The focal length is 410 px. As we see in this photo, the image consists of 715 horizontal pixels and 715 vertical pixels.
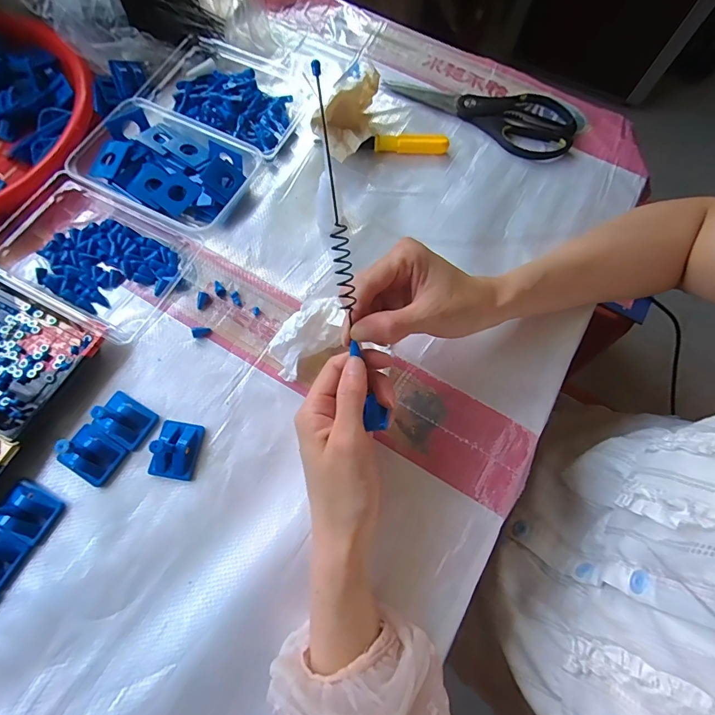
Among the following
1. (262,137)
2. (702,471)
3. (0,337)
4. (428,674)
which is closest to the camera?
(428,674)

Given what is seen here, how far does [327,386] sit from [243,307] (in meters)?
0.14

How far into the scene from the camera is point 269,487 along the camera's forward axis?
33.4cm

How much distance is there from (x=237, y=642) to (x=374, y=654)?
4.23 inches

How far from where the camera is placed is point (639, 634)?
0.964 feet

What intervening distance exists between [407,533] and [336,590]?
9.8 centimetres

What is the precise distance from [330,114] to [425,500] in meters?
0.39

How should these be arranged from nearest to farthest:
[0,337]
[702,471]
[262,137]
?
[702,471], [0,337], [262,137]

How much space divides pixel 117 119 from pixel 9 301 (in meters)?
0.21

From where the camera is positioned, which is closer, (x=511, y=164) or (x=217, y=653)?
(x=217, y=653)

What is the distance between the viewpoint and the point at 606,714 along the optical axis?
26.7 cm

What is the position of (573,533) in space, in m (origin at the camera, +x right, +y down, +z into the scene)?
(0.215, 0.173, 0.422)

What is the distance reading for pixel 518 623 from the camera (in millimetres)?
374

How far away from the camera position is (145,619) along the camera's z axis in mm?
301

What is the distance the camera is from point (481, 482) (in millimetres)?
341

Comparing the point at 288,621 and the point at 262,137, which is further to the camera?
the point at 262,137

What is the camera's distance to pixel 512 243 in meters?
0.41

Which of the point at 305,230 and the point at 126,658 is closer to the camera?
the point at 126,658

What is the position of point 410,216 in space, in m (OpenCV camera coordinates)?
(0.055, -0.148, 0.421)

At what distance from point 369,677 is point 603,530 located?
246 millimetres

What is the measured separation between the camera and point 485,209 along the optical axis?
421mm

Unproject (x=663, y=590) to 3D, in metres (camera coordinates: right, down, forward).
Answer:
(0.200, 0.152, 0.280)

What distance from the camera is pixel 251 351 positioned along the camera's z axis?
1.214 ft
